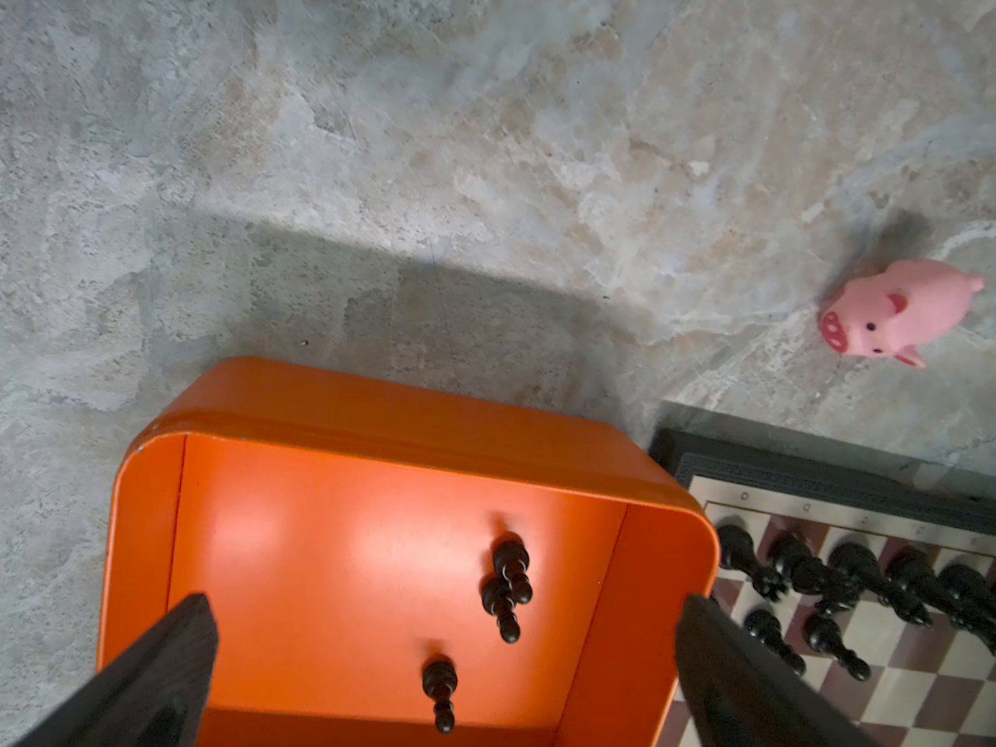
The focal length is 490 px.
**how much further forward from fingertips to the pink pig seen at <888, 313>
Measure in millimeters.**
105mm.

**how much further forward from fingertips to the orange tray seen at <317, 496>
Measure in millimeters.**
87mm.

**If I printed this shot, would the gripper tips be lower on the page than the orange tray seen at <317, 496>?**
Yes.

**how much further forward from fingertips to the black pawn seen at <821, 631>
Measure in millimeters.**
77mm.

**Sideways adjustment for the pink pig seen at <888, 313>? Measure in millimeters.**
Right: 171mm.

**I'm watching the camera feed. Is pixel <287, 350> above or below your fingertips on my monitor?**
Above.

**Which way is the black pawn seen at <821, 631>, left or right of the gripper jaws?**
Right.

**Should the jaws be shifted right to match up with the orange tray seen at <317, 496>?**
No.

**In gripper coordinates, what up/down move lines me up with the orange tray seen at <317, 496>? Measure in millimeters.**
Down: 53mm.

